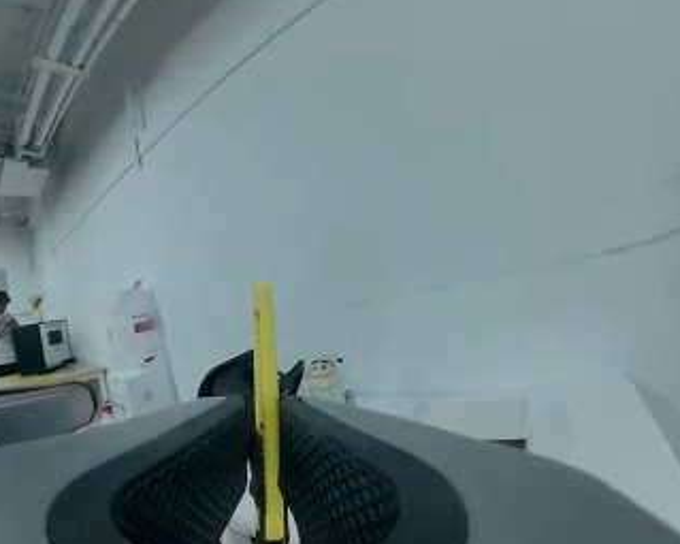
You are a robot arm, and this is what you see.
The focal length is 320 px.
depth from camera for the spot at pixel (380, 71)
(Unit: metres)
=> 0.928 m
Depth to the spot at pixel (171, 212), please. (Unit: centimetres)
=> 157.2 cm
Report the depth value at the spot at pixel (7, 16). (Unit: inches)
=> 48.0 in
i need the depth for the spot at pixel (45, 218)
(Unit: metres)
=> 3.271 m
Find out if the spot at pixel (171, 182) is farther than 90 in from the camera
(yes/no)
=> no
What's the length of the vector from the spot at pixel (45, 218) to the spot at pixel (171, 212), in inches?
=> 142.1 in
